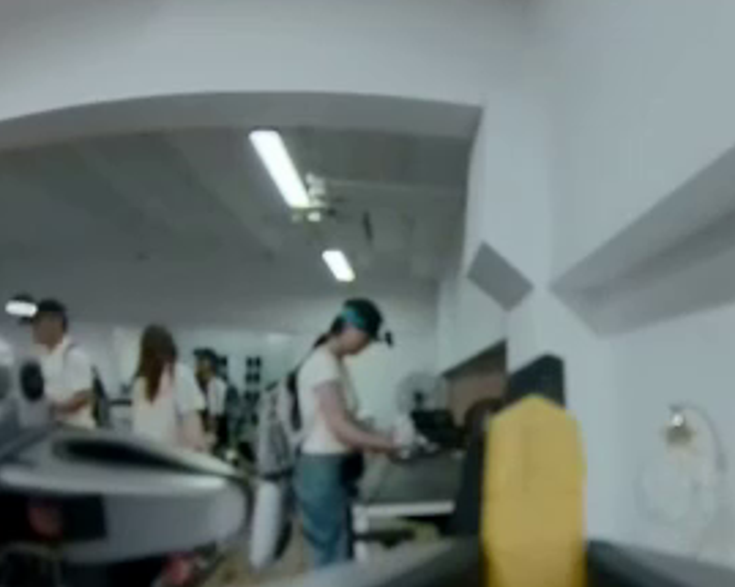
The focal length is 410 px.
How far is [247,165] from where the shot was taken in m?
4.20

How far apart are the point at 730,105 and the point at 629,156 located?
0.27m

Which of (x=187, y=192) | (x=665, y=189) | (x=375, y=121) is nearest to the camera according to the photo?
(x=665, y=189)

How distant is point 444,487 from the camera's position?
73.43 inches

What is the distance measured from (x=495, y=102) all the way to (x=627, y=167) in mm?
723

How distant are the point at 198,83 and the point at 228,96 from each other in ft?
0.39

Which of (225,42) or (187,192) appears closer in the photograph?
(225,42)

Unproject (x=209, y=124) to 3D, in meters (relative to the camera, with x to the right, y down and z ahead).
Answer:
(-0.623, -0.632, 1.608)

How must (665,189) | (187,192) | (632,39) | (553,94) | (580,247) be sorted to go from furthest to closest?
1. (187,192)
2. (553,94)
3. (580,247)
4. (632,39)
5. (665,189)

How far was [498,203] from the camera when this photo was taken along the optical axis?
1.14 meters

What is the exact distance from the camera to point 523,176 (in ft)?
3.79

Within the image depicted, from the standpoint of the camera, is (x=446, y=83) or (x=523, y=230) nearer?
(x=523, y=230)

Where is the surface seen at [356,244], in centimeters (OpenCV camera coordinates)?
(-13.9, -59.2, 516.8)

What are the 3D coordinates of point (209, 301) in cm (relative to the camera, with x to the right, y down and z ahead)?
(-247.6, 10.0, 674.9)

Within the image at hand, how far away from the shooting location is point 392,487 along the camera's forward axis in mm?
1866

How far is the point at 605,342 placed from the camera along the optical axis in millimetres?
1000

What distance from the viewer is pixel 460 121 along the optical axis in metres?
1.42

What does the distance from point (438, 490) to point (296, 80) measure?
1.77 metres

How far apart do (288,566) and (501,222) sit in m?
2.63

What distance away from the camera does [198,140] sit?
3.82 m

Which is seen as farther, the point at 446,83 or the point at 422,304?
the point at 422,304

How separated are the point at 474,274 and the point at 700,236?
33.43 inches

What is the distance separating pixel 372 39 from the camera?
140.1 cm
